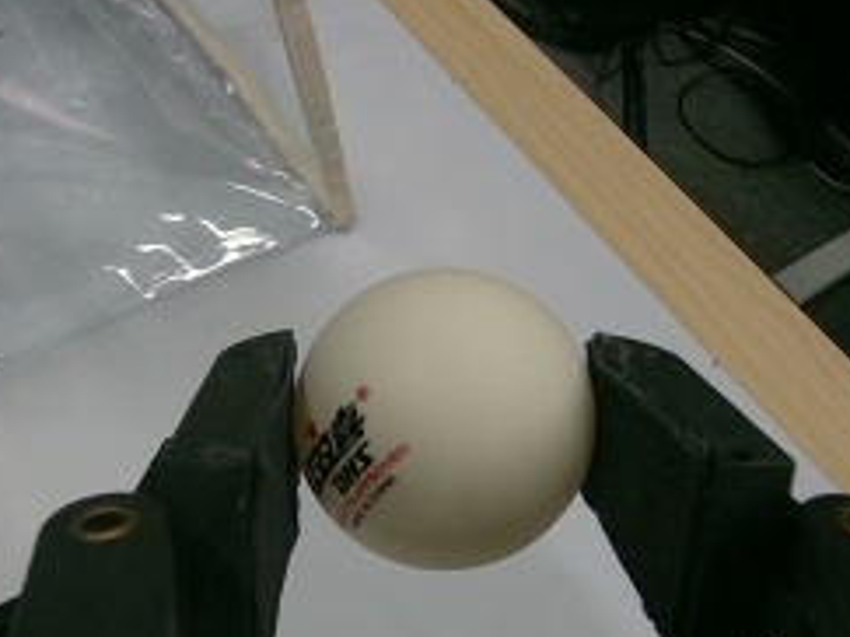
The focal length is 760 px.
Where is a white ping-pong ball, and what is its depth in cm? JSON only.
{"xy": [445, 390], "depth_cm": 8.2}
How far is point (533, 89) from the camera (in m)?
0.45
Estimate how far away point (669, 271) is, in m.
0.40
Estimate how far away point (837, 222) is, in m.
1.47
